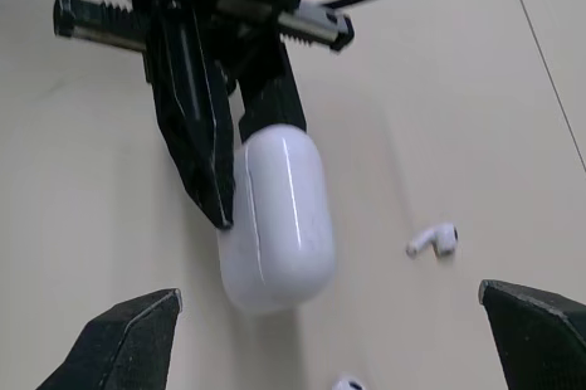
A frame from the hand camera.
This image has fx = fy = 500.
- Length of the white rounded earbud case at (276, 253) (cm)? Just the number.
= 5.6
